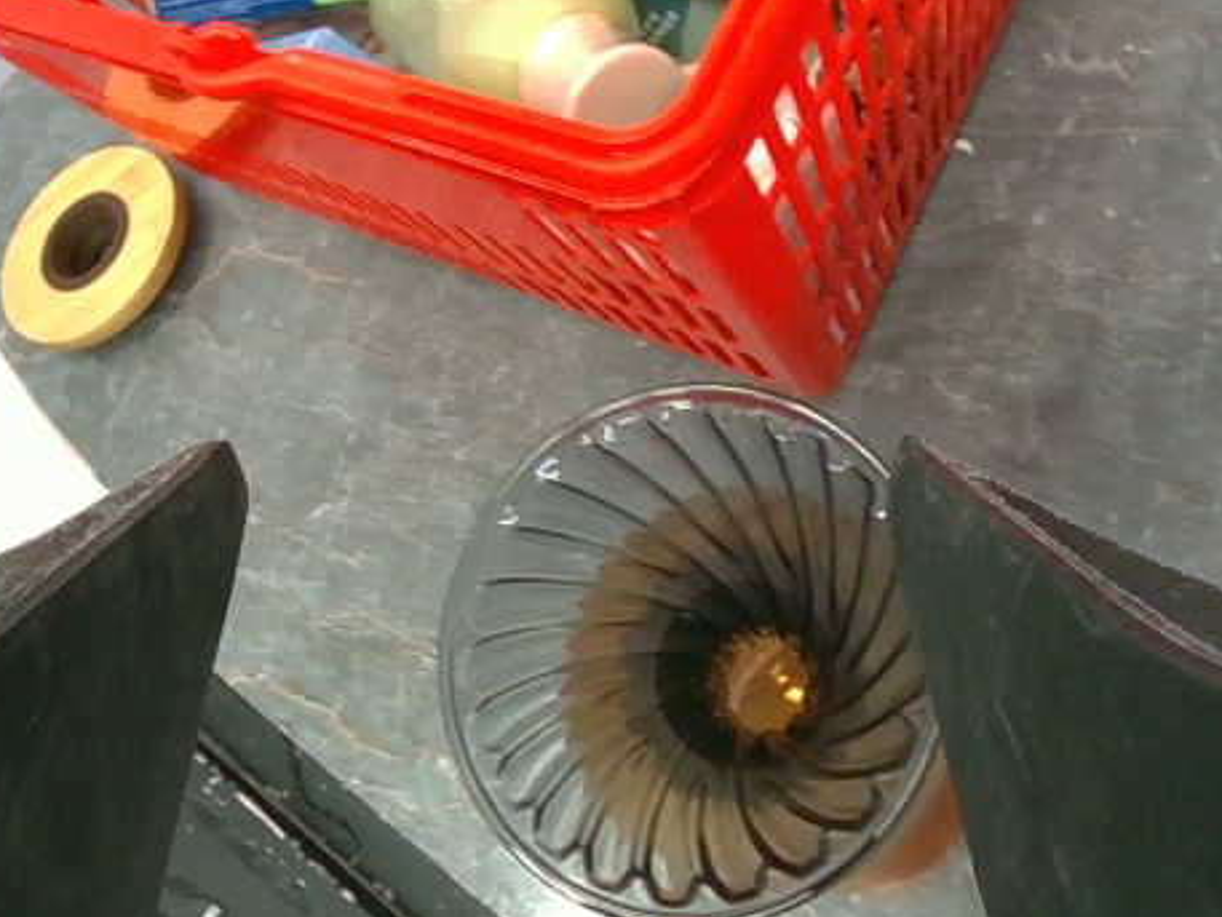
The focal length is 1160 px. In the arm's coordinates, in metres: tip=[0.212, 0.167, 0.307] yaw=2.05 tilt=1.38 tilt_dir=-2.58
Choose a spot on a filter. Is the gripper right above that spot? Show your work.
Filter: at (680, 664)
Spot straight below the gripper: (824, 682)
Error right in the picture ~ -0.036 m
Error up in the picture ~ 0.007 m
Picture right, in the arm's axes = (cos(yaw), sin(yaw)) = (cos(2.05), sin(2.05)) = (-0.461, 0.887)
Picture up, in the arm's axes = (-sin(yaw), cos(yaw)) = (-0.887, -0.461)
Move = error right * picture right + error up * picture up = -0.036 * (-0.461, 0.887) + 0.007 * (-0.887, -0.461) = (0.010, -0.035) m
Target = tip + move = (0.212, 0.167) + (0.010, -0.035) = (0.222, 0.132) m
Length of the move = sqrt(0.010**2 + (-0.035)**2) = 0.036 m
Lined up (within 0.02 m)? 0.036 >= 0.02, so no
